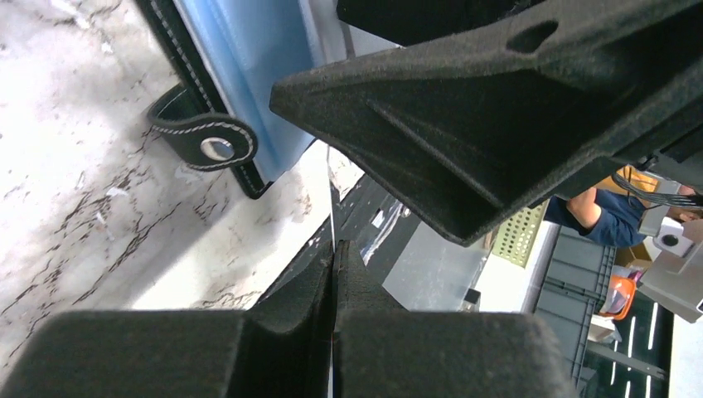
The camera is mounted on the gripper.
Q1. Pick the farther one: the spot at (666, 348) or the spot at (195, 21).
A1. the spot at (666, 348)

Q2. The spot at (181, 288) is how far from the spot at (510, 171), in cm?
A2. ~13.8 centimeters

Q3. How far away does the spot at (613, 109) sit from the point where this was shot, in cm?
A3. ~7.3 centimeters

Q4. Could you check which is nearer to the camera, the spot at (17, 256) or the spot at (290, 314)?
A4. the spot at (290, 314)

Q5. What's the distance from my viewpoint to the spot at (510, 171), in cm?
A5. ~10.2 centimeters

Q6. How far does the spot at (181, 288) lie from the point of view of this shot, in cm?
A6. ~15.5 centimeters

